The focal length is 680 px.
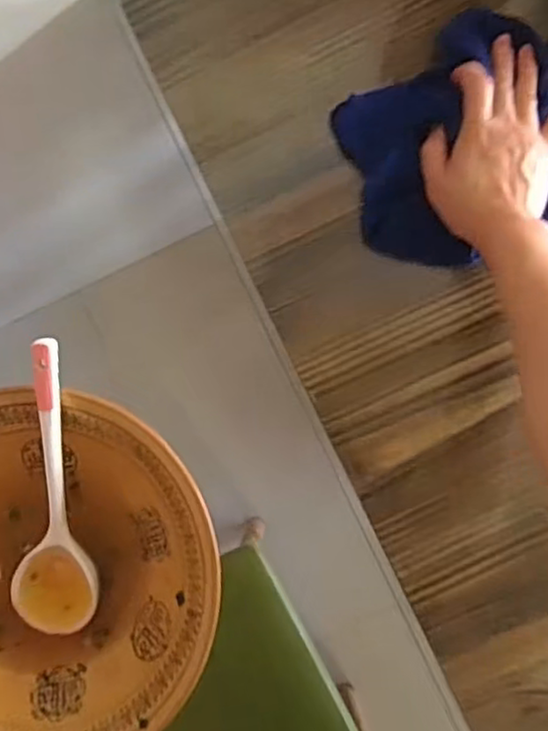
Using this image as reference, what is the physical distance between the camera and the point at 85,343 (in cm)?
126.0

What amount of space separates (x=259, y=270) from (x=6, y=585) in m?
0.29

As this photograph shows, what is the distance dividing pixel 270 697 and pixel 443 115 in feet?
2.27

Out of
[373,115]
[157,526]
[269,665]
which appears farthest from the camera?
[269,665]

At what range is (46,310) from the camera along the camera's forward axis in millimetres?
1215

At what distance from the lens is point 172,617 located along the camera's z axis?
36.9cm

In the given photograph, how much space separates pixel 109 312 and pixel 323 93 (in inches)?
31.27

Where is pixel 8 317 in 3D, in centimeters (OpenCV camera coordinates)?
(-45.1, -8.2, 115.9)

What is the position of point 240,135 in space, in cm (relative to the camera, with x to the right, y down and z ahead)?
(-2.7, -18.3, 54.6)

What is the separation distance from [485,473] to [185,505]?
272 mm

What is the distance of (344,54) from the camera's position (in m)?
0.55

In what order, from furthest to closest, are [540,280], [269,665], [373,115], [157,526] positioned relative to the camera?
[269,665] → [373,115] → [540,280] → [157,526]

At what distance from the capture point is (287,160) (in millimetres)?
546

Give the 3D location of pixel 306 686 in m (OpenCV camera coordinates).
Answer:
(0.040, 0.394, 0.833)

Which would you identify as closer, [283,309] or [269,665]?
[283,309]

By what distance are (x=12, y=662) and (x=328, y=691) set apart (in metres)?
0.54

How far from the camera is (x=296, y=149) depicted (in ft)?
1.79

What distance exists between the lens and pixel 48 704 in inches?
14.77

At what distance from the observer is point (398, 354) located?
537 millimetres

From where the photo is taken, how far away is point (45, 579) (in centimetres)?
39.1

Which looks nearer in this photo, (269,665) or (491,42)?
(491,42)

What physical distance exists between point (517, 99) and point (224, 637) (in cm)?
68.0
